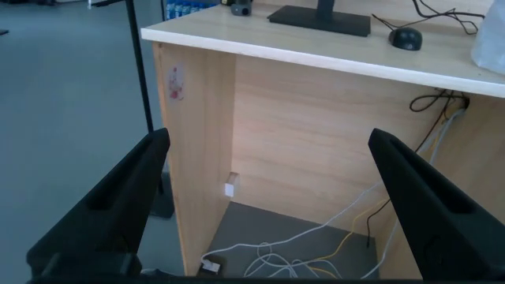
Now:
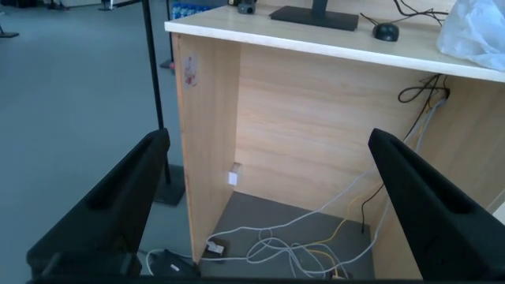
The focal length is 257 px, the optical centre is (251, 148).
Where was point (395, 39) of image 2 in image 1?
[418, 48]
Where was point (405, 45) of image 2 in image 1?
[430, 55]
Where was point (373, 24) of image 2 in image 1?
[389, 29]
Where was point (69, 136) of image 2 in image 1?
[59, 141]
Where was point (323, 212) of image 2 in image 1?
[325, 225]
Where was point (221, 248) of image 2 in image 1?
[217, 266]
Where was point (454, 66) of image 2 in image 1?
[496, 85]
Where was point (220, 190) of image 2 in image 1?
[215, 202]
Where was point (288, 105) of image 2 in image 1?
[289, 113]
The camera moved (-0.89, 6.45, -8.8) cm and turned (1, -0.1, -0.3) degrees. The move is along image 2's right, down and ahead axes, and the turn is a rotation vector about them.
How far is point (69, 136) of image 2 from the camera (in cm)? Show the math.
In image 1: (59, 141)
Lens distortion: small
With the camera's turn undone = (59, 141) rotated by (-1, 0.1, 0.3) degrees = (60, 144)
Disparity in x = 60 - 69 = -9 px, too small to triangulate
Depth by eye ≈ 189.1 cm
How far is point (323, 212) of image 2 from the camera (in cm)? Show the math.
In image 1: (325, 225)
Lens distortion: small
With the camera's turn undone = (325, 225) rotated by (-1, 0.1, 0.3) degrees = (325, 230)
Disparity in y = 230 - 212 = 18 px
Pixels from centre = 230 - 148 = 82 px
Depth = (focal length × move down - pixels from centre × move ahead) / disparity = (257 × 6.45 - 82 × (-8.8)) / 18 = (1657.65 - (-721.6)) / 18 = 2379.25 / 18 = 132.2 cm
